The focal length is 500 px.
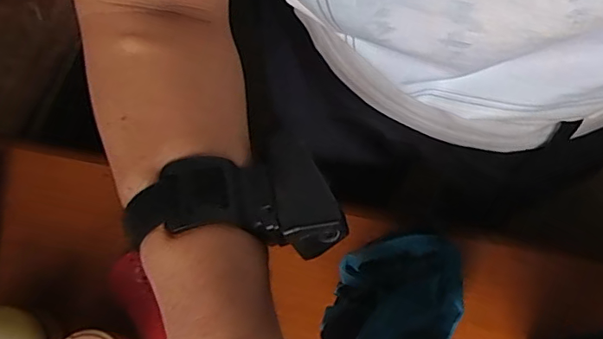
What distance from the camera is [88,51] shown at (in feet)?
0.941

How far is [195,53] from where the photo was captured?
0.953 ft

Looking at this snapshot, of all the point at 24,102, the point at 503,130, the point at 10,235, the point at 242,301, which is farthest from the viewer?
the point at 24,102

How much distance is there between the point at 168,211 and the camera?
240mm

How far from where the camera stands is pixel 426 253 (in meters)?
0.403

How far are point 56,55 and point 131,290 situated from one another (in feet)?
1.847

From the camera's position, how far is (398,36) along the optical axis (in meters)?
0.247

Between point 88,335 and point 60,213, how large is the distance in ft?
0.493

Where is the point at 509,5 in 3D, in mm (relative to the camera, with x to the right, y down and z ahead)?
(94, -74, 211)

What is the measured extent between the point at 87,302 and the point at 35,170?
0.529 ft

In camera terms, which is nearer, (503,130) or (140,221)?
(140,221)

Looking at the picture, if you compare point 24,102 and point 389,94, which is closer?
point 389,94

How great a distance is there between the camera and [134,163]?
254mm

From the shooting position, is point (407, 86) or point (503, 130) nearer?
point (407, 86)

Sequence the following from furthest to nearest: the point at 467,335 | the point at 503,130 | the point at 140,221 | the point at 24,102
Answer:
the point at 24,102, the point at 467,335, the point at 503,130, the point at 140,221

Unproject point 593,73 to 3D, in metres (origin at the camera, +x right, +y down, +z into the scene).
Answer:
(0.161, -0.053, 0.255)

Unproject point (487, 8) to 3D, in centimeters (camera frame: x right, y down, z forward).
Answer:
(8.6, -7.4, 21.7)

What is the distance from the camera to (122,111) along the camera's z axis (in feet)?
0.860

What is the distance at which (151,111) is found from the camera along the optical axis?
0.258 m

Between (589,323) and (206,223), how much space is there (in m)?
0.388

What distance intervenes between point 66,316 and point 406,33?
1.341ft

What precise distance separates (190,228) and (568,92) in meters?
0.217

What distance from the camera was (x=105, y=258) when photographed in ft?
1.703
